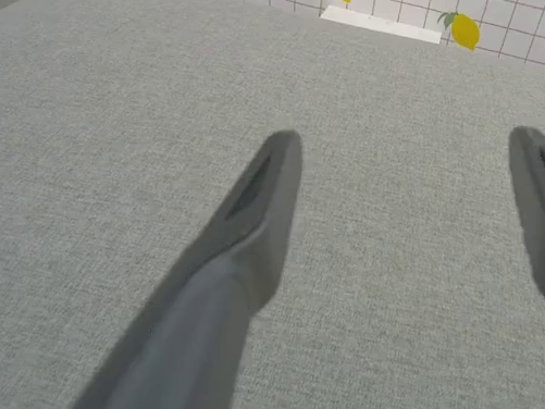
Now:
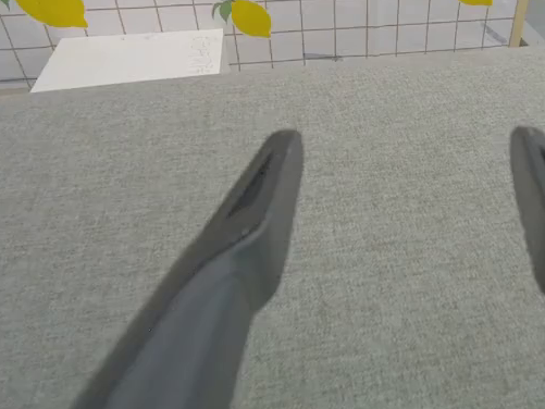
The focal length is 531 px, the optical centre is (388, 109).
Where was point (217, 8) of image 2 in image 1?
[443, 16]
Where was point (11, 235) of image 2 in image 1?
[409, 88]
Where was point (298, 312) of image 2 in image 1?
out of view
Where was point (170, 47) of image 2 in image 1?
[401, 34]
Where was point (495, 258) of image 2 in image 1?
out of view
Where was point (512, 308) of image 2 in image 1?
out of view
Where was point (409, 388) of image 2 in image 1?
out of view
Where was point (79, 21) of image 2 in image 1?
out of view
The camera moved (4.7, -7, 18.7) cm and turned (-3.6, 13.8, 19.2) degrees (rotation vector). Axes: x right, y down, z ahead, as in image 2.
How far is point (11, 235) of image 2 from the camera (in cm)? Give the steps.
Same point in image 1: (409, 88)
Lens distortion: too large to triangulate
Estimated depth: about 17.8 cm
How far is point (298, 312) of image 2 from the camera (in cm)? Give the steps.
Same point in image 1: out of view, so can't triangulate
Estimated depth: about 15.7 cm
